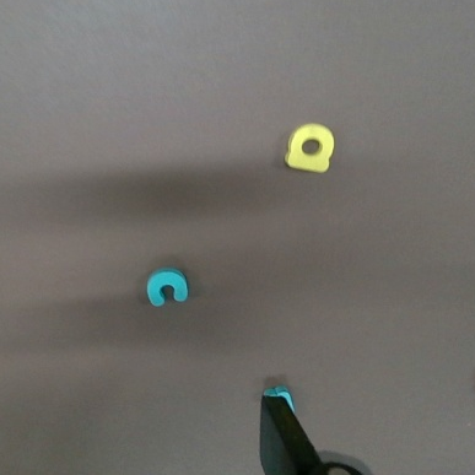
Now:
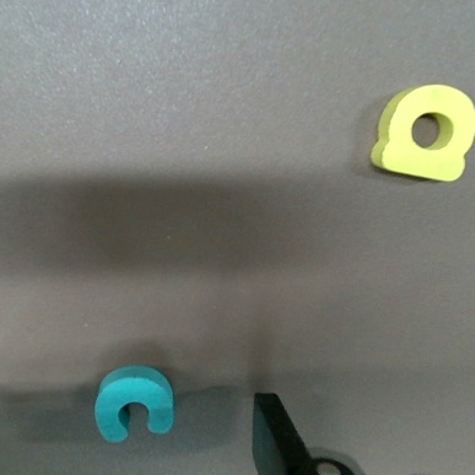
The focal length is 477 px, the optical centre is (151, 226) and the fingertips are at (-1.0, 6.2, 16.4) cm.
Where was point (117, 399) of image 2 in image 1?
[158, 284]
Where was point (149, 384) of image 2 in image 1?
[174, 275]
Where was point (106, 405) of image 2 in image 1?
[152, 287]
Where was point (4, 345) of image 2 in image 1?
[100, 257]
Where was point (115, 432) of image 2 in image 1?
[158, 300]
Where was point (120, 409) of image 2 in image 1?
[160, 288]
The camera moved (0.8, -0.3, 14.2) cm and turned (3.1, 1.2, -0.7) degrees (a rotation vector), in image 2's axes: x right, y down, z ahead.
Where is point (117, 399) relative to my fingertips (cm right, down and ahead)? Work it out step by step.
Same point in image 1: (158, 284)
Lens distortion: small
Corrected for the turn = (158, 284) rotated by (-3.1, -1.2, 0.7) degrees = (147, 310)
Shift in y = 310 - 399 = -89 px
Pixels from centre = 310 - 226 = 84 px
Depth = (focal length * move down - pixels from centre * move ahead) / shift = (477 * (-0.3) - 84 * 14.2) / (-89) = (-143.1 - 1192.8) / (-89) = -1335.9 / (-89) = 15.0 cm
Right of the camera = (x - centre x) * depth / focal length = (117 - 151) * 15.0 / 477 = -1.1 cm
Down from the camera = (y - centre y) * depth / focal length = (399 - 226) * 15.0 / 477 = 5.4 cm
Offset = (right, down, depth) - fingertips = (-1.1, 5.4, 15.0) - (-1.0, 6.2, 16.4) = (-0.1, -0.8, -1.4) cm
Would the fingertips close on that exact spot? yes
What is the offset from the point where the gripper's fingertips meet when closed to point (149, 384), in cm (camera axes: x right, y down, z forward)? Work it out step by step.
Same point in image 1: (174, 275)
Lens distortion: small
Corrected for the turn = (174, 275) rotated by (-3.1, -1.2, 0.7) degrees = (163, 301)
Shift in y = 301 - 384 = -83 px
Pixels from centre = 301 - 226 = 75 px
Depth = (focal length * move down - pixels from centre * move ahead) / shift = (477 * (-0.3) - 75 * 14.2) / (-83) = (-143.1 - 1065) / (-83) = -1208.1 / (-83) = 14.6 cm
Right of the camera = (x - centre x) * depth / focal length = (149 - 151) * 14.6 / 477 = -0.1 cm
Down from the camera = (y - centre y) * depth / focal length = (384 - 226) * 14.6 / 477 = 4.8 cm
Offset = (right, down, depth) - fingertips = (-0.1, 4.8, 14.6) - (-1.0, 6.2, 16.4) = (0.9, -1.4, -1.8) cm
Would the fingertips close on that exact spot? maybe
